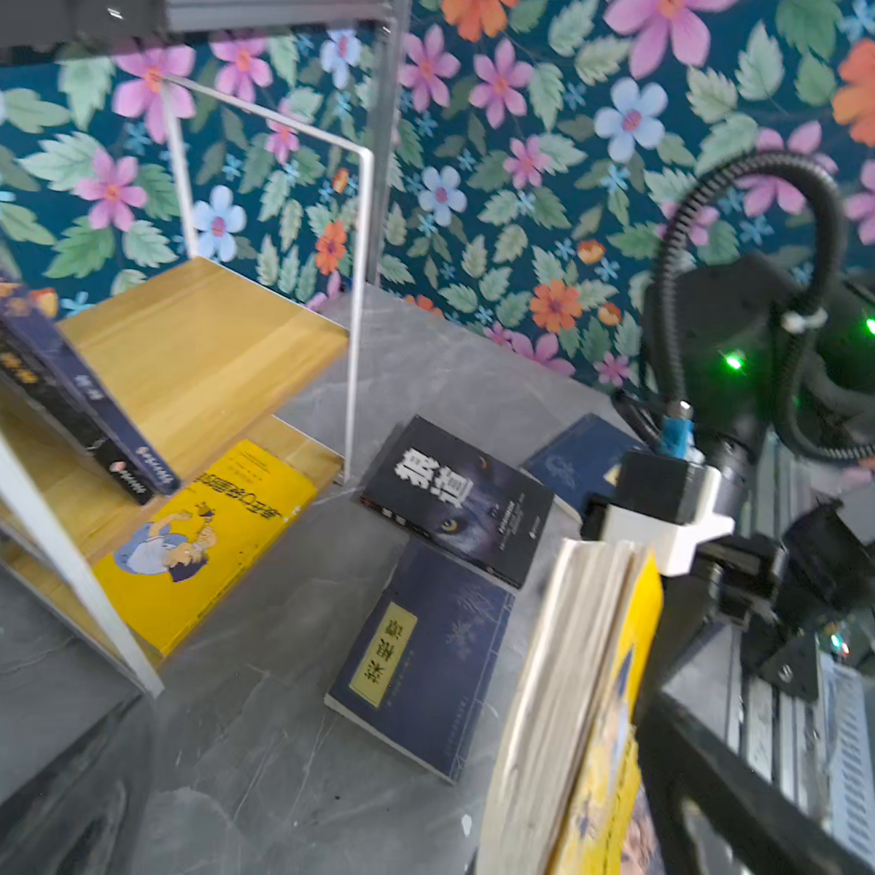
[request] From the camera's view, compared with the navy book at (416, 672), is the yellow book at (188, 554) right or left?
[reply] left
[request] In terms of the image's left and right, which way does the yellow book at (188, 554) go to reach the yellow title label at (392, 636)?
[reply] right
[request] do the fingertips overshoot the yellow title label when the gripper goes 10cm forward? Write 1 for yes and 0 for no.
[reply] 0
